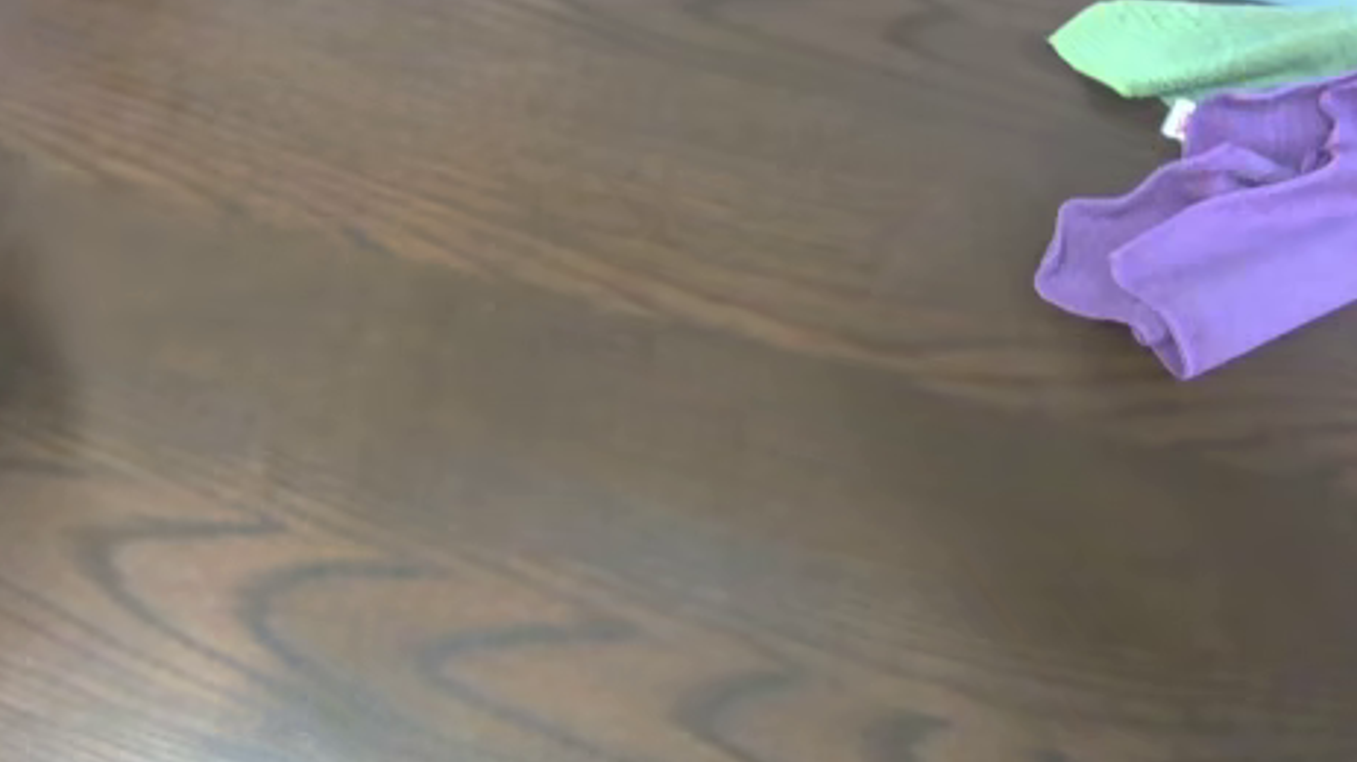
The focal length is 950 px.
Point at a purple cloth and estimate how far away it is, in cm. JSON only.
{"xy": [1335, 177], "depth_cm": 51.9}
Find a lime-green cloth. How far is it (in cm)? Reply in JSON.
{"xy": [1179, 51], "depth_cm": 57.8}
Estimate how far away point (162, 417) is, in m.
0.537
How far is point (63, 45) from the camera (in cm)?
63.7
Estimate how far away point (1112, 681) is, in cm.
47.0
